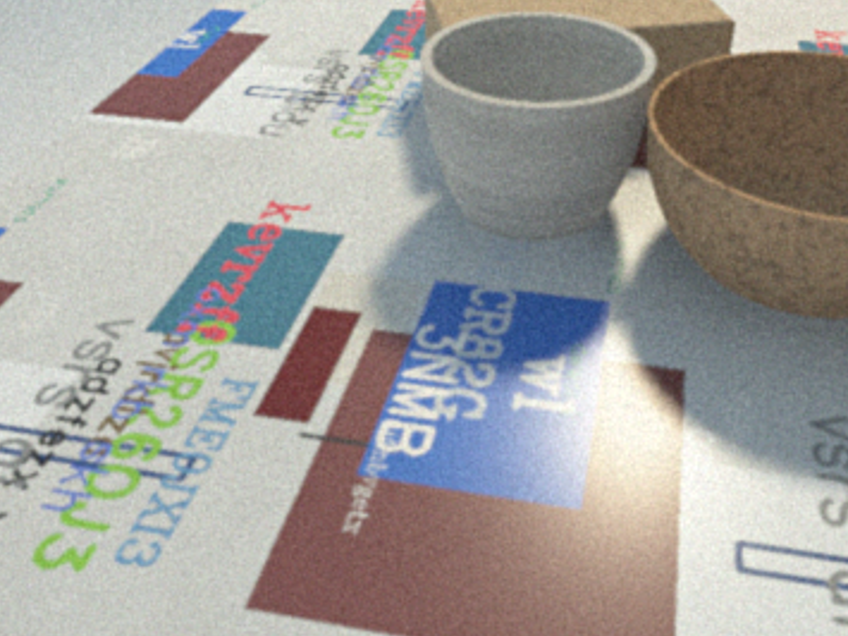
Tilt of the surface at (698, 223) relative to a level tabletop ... 78°
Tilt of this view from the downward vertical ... 51°
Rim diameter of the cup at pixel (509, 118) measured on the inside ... 6.7 cm
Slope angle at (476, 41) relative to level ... 88°
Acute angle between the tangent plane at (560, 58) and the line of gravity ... 5°
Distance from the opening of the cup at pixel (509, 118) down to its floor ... 4.6 cm
